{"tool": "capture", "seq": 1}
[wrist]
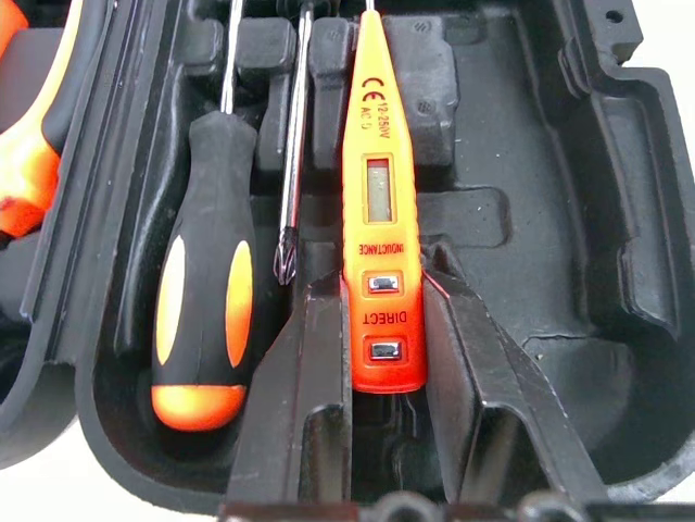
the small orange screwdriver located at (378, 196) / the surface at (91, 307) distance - 0.07 meters
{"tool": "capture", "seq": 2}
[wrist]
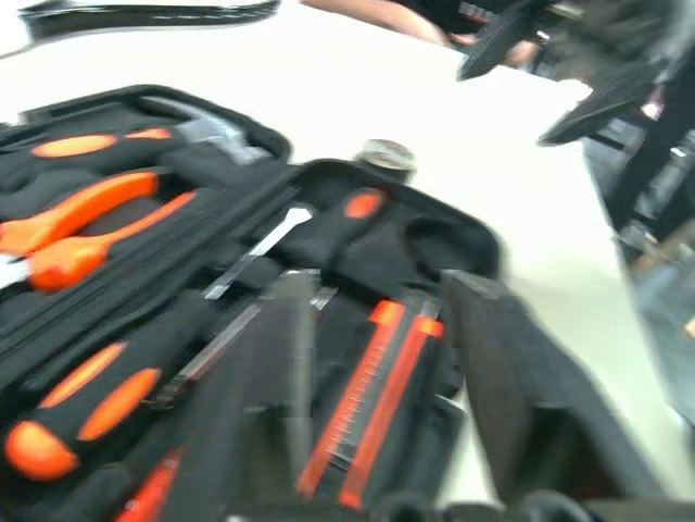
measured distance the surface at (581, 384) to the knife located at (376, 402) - 0.11 meters
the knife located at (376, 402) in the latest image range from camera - 0.17 meters
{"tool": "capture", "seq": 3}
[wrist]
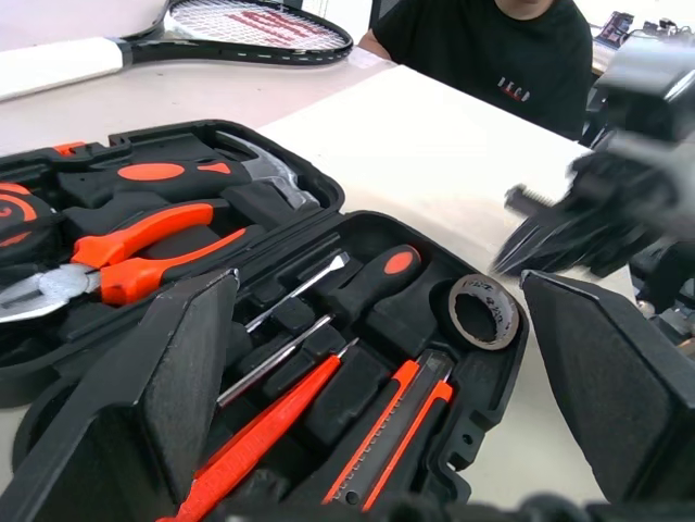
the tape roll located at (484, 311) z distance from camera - 0.26 meters
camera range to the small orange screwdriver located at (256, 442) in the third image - 0.17 meters
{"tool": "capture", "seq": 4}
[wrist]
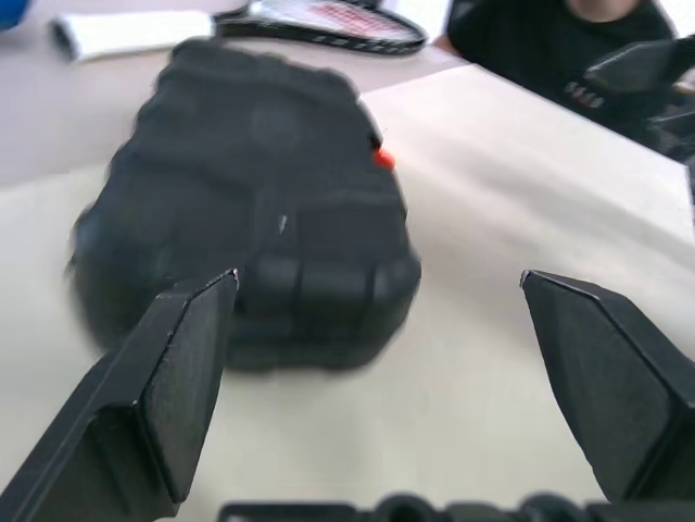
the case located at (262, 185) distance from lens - 0.18 meters
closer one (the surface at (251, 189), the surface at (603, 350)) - the surface at (603, 350)
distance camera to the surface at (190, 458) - 0.07 meters
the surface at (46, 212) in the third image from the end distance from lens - 0.20 meters
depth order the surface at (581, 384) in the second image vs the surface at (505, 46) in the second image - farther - the surface at (505, 46) in the second image
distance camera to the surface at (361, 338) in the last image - 0.17 meters
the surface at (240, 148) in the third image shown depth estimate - 0.34 meters
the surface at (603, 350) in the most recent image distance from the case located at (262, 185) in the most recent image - 0.14 meters
